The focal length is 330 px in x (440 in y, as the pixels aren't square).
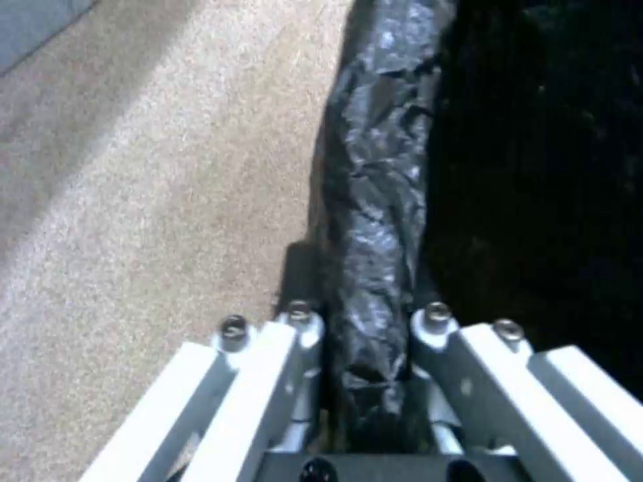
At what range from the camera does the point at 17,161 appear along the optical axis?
35.1 centimetres

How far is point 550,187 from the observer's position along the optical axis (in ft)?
0.656

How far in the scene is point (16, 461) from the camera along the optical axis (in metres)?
0.275

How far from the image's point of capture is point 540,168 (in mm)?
198

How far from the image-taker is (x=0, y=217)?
0.333 metres

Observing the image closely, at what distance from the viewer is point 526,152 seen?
195mm

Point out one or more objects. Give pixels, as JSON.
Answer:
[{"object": "folded black bag", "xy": [375, 201]}]

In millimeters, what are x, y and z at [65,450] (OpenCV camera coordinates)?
(-220, 136, 279)

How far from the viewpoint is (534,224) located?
0.206 m

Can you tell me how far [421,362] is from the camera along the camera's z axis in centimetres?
9.8
